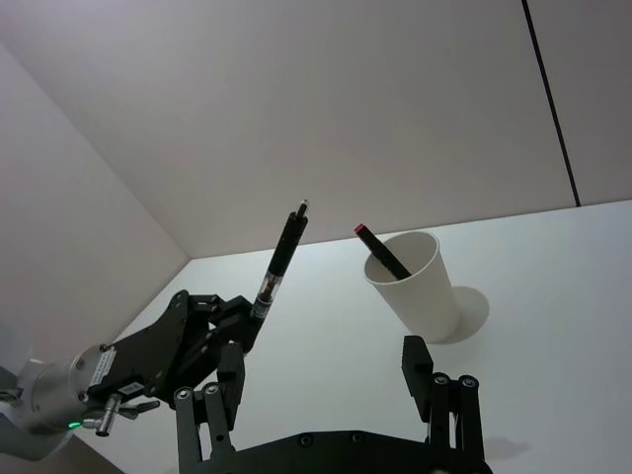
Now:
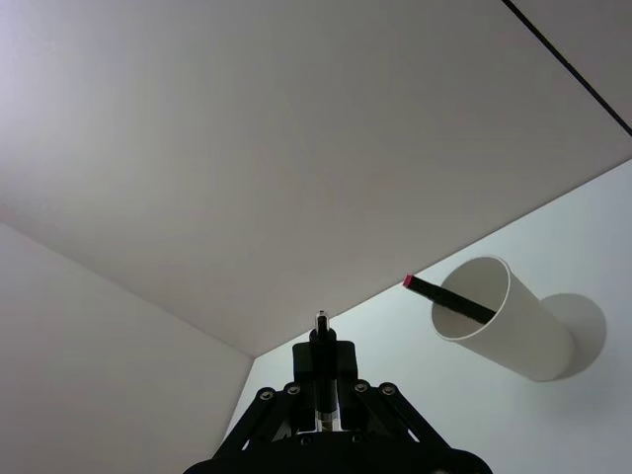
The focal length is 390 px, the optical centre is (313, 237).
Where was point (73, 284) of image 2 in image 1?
[41, 122]
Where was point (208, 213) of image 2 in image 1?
[203, 107]
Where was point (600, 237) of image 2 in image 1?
[515, 254]
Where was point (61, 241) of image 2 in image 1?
[42, 74]
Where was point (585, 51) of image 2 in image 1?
[569, 103]
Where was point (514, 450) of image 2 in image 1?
[383, 383]
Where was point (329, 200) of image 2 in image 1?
[317, 141]
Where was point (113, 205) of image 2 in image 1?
[112, 61]
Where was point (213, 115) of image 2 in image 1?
[246, 16]
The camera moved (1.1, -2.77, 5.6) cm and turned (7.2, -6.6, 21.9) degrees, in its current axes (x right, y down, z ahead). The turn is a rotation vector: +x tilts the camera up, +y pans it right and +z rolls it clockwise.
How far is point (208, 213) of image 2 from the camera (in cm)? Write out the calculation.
In image 1: (203, 107)
Lens distortion: small
Without the rotation = (203, 107) rotated by (-7.2, 6.6, -21.9) degrees = (222, 200)
Disparity in x = 222 - 208 = 14 px
Pixels from centre = 222 - 313 = -91 px
Depth = (focal length × move right - pixels from centre × move ahead) / disparity = (390 × 1.1 - (-91) × 5.6) / 14 = (429 - (-509.6)) / 14 = 938.6 / 14 = 67.0 cm
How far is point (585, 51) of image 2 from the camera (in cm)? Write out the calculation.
In image 1: (569, 103)
Lens distortion: small
Without the rotation = (569, 103) rotated by (-7.2, 6.6, -21.9) degrees = (559, 52)
Disparity in x = 559 - 585 = -26 px
Pixels from centre = 559 - 313 = 246 px
Depth = (focal length × move right - pixels from centre × move ahead) / disparity = (390 × 1.1 - 246 × 5.6) / (-26) = (429 - 1377.6) / (-26) = -948.6 / (-26) = 36.5 cm
